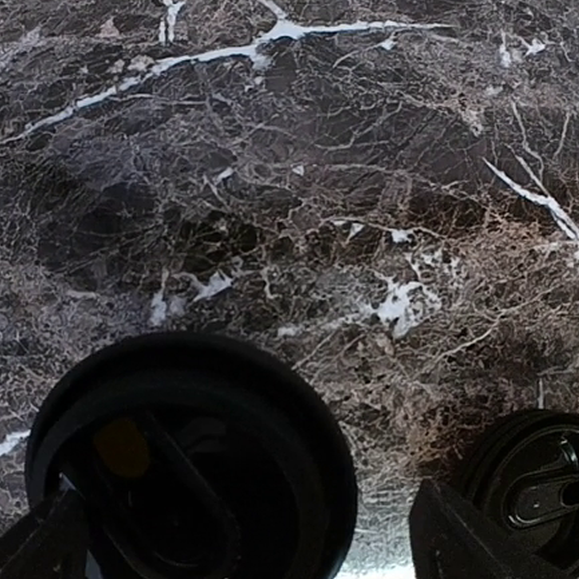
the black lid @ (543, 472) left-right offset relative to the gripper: 14.5 centimetres to the right
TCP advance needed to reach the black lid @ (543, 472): 5.9 centimetres
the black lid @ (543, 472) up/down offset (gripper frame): 7.3 centimetres down
